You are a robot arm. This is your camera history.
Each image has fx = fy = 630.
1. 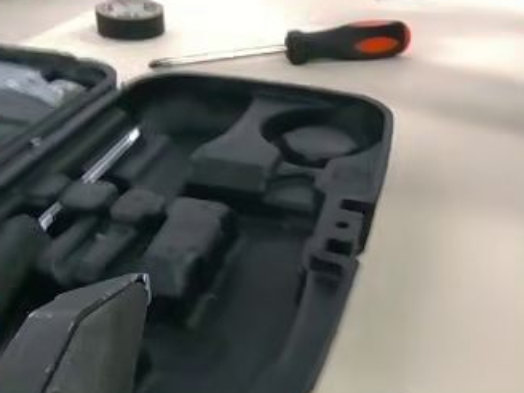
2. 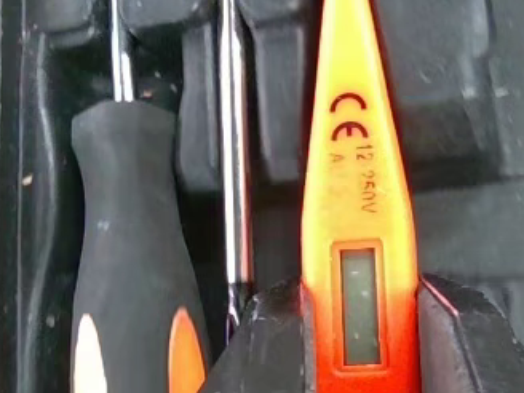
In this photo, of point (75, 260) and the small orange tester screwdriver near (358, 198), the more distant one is point (75, 260).
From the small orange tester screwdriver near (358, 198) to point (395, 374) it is 0.027 m.
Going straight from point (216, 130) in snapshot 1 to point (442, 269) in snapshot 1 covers 0.145 m.
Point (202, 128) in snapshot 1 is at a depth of 0.336 m.
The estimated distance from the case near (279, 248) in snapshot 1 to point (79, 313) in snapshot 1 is 0.167 m.
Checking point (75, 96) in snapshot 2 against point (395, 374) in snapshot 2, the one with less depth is point (395, 374) in snapshot 2.
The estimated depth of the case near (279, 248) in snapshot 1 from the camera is 0.244 m.
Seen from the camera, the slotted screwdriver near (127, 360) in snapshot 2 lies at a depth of 0.103 m.
